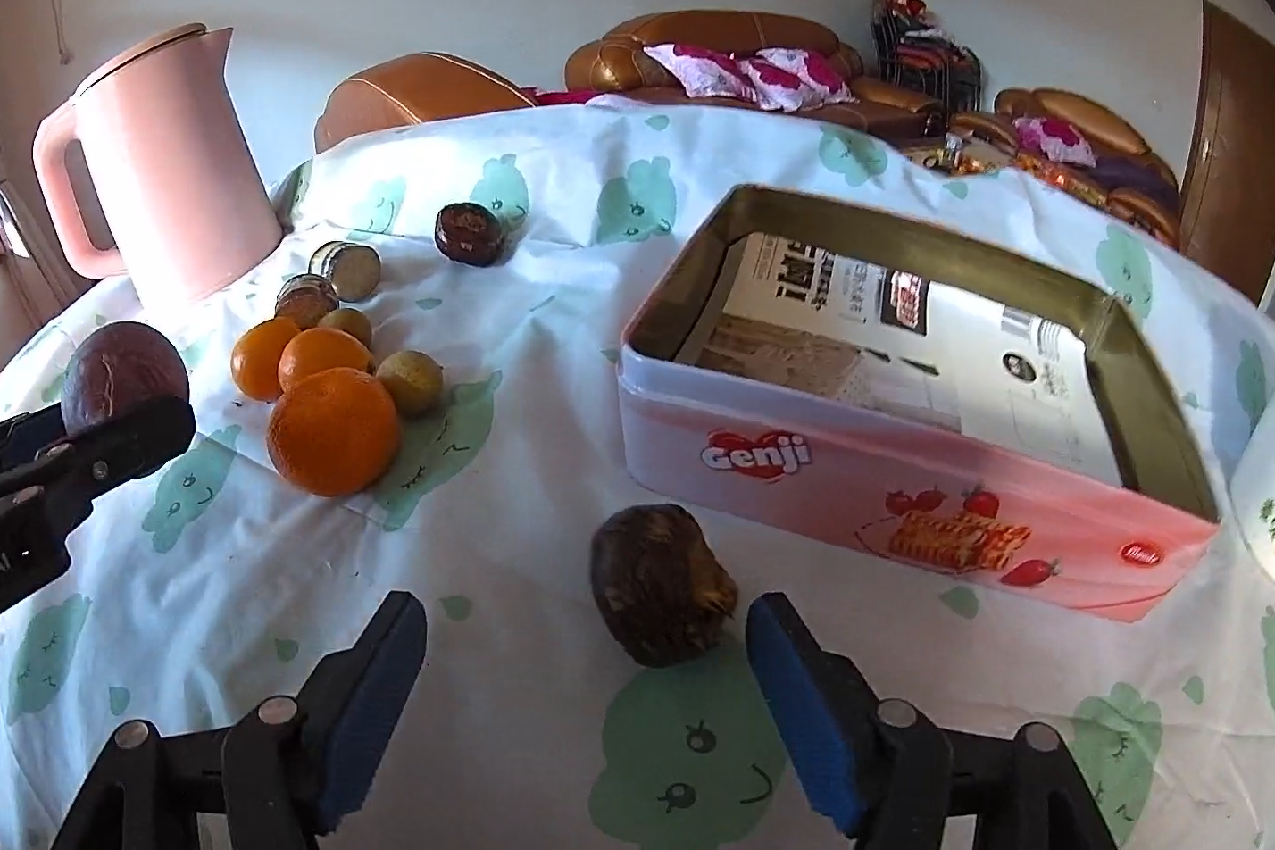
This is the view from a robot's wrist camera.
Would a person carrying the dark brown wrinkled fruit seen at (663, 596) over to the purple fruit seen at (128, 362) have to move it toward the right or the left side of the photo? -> Left.
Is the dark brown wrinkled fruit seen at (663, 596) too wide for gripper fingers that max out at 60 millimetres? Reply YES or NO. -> NO.
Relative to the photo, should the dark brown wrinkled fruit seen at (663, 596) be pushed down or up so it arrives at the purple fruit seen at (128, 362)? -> Up.
